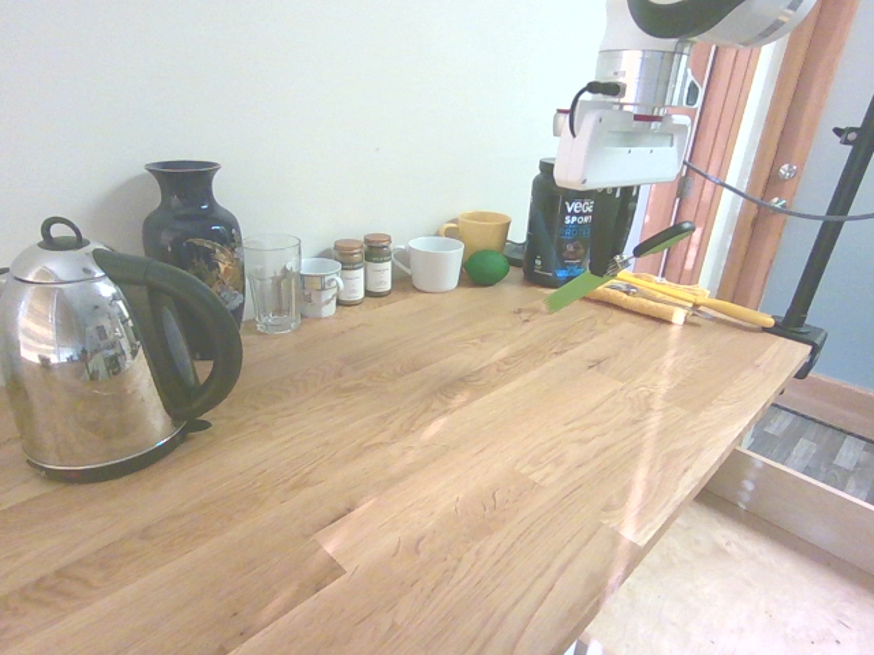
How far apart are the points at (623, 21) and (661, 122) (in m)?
0.103
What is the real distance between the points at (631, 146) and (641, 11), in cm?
15.0
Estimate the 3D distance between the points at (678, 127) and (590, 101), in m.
0.152
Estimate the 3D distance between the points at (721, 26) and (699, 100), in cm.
17.7
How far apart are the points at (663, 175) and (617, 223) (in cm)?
8.1
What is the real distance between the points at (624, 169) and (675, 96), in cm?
7.9
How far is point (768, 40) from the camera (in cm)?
45.0
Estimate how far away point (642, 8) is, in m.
0.400
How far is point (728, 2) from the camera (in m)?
0.363
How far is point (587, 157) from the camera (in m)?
0.494
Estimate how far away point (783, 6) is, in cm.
41.0
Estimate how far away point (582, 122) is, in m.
0.490
